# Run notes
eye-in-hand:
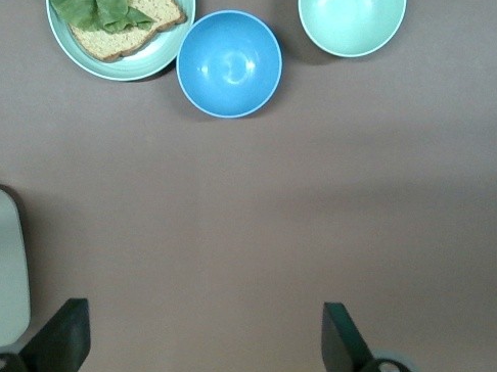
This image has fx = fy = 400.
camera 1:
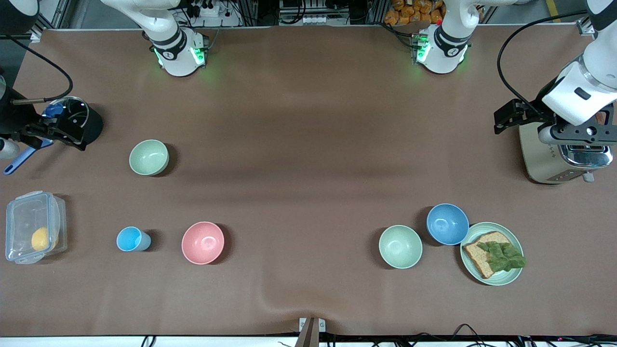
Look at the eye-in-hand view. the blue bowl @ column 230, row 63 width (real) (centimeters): 13.5
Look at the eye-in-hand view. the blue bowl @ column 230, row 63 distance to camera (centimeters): 55.7
